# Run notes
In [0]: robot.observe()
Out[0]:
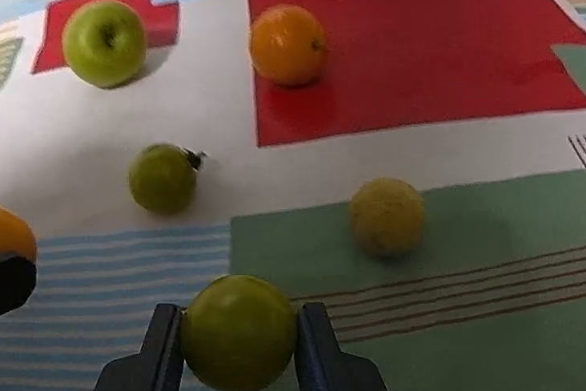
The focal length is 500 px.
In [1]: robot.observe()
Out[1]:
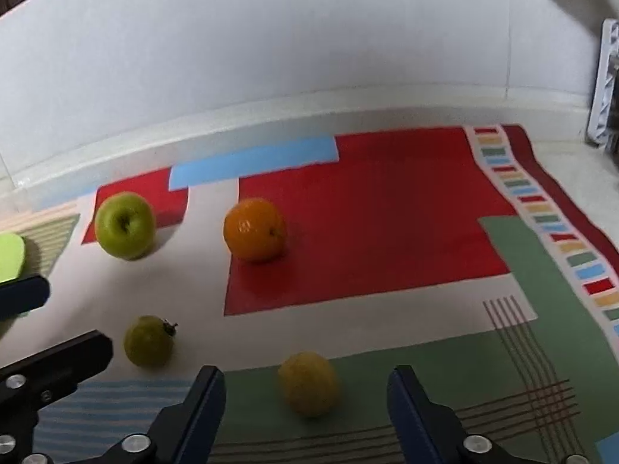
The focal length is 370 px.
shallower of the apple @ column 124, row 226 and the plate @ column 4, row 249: The apple.
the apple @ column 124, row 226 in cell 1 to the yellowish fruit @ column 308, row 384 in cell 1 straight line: 18 cm.
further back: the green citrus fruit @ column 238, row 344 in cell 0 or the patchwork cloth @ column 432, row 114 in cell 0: The patchwork cloth.
